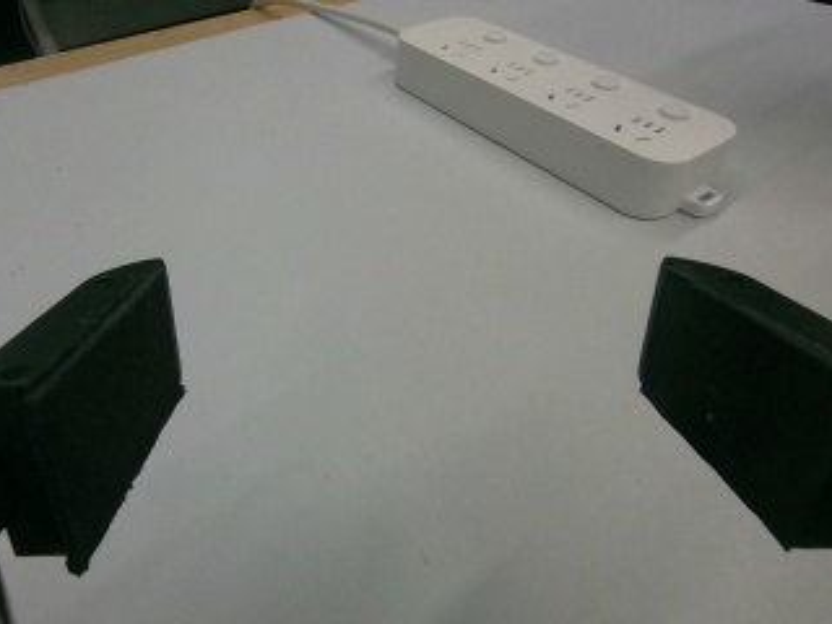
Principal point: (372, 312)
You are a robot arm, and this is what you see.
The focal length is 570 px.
Q1. camera frame is x right, y down, z forward. where is the power strip, in centimetres?
A1. (11.6, -8.6, 27.2)

Q2. how far is the round button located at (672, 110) from the camera along each axis (x right, y down, z forward)? give three numbers in centimetres.
A2. (15.3, -10.3, 28.7)

